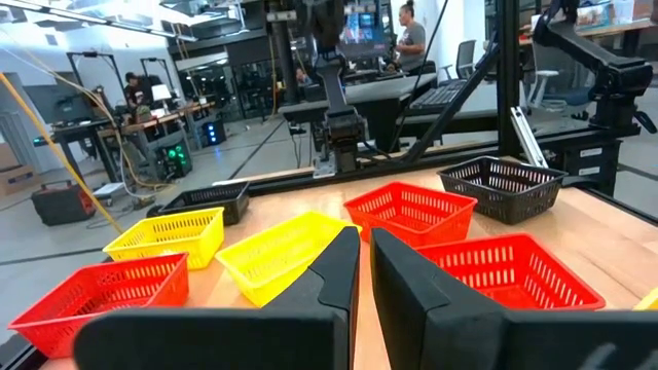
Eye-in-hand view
Looking at the gripper, is the top red perforated plastic basket at pixel 424,215 off to its left or its right? Return JSON. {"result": "right"}
how far the yellow basket at pixel 265,261 from gripper fingers
Give it in centimeters. Roughly is fine. Return JSON. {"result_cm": 36}
60 centimetres forward along the gripper axis — would that still leave it short of the top red perforated plastic basket at pixel 424,215? Return JSON. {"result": false}
